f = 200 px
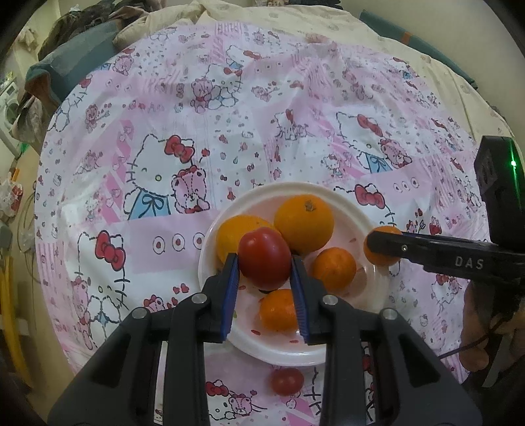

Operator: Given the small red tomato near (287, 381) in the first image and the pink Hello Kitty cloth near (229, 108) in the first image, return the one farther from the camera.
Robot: pink Hello Kitty cloth
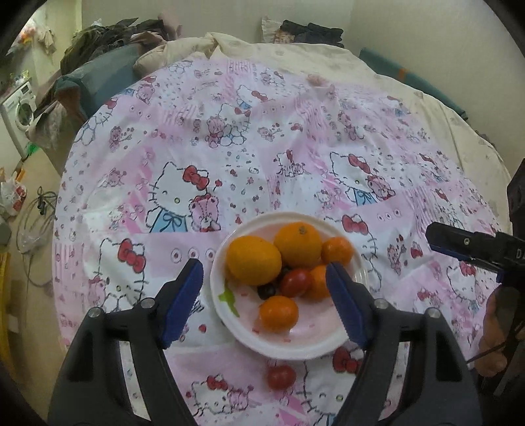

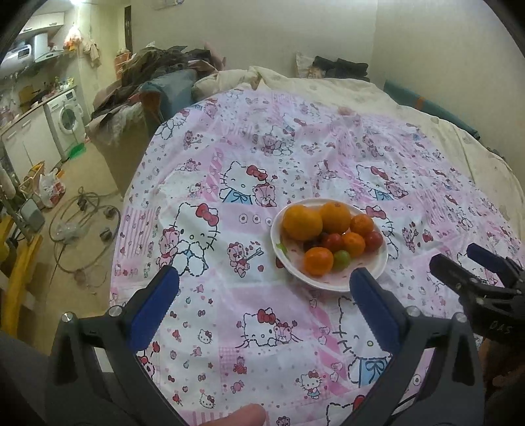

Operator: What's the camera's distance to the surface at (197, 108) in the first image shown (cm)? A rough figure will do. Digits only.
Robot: 29
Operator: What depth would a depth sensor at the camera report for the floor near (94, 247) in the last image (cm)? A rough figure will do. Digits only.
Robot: 80
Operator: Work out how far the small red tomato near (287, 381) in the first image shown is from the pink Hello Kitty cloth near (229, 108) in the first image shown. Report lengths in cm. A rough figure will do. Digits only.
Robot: 37
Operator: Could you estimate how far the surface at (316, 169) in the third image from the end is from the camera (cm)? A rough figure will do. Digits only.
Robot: 26
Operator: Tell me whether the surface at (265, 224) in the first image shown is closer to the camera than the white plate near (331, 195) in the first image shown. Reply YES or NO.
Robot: YES
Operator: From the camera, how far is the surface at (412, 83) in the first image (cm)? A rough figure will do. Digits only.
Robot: 45
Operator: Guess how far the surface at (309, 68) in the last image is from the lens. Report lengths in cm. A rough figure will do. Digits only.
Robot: 128
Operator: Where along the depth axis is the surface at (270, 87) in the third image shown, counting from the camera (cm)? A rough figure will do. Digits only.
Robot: 83
